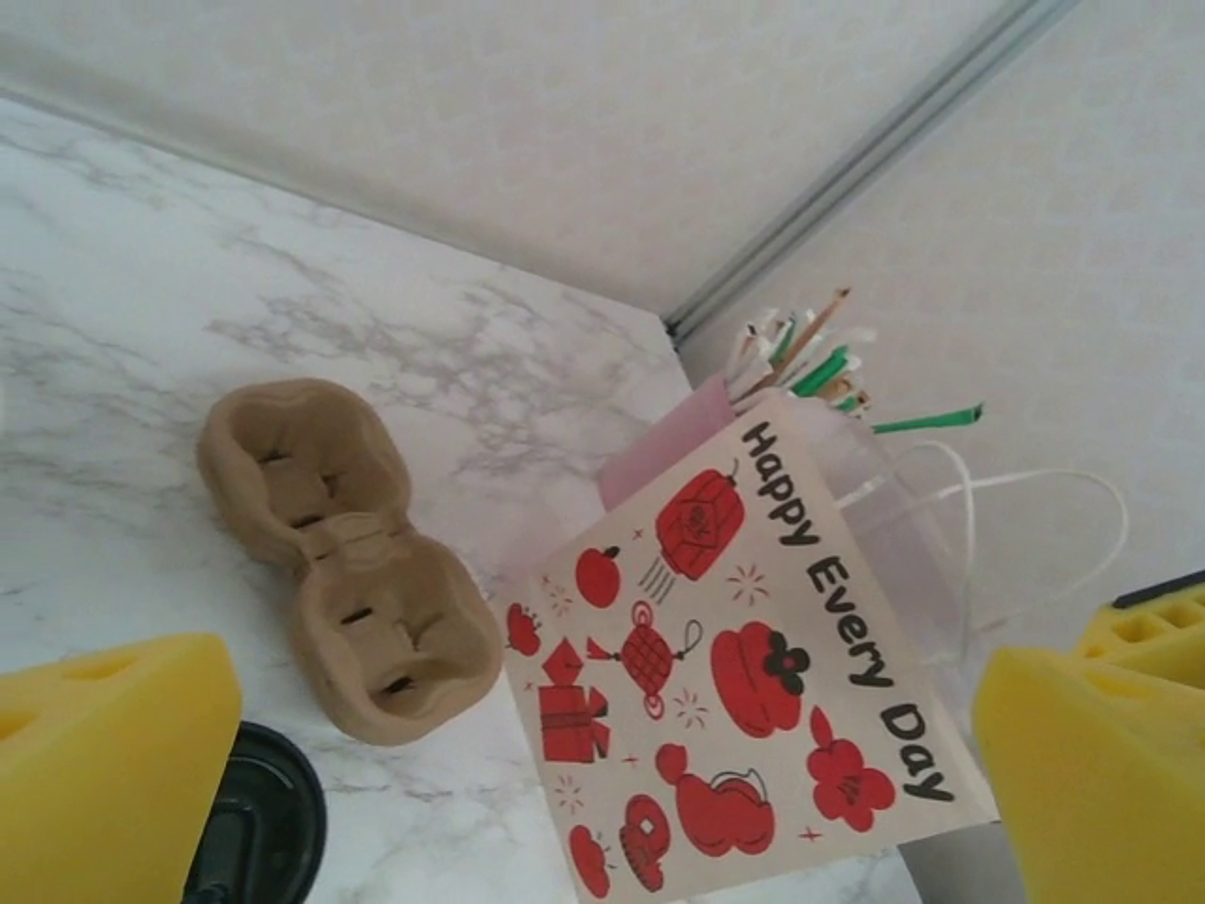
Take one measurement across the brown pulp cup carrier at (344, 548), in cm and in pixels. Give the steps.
Physical size ≈ 21.2 cm
Edge pixels: (253, 387), (441, 721)
Size in the image = √((441 - 253)² + (721 - 387)²) = 383 px
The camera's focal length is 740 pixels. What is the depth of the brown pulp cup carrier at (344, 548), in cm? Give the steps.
Depth = focal length · physical size / size in the image = 740 · 21.2 / 383 = 41.0 cm
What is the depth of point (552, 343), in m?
0.76
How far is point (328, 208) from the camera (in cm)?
64.4
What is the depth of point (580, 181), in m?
0.75
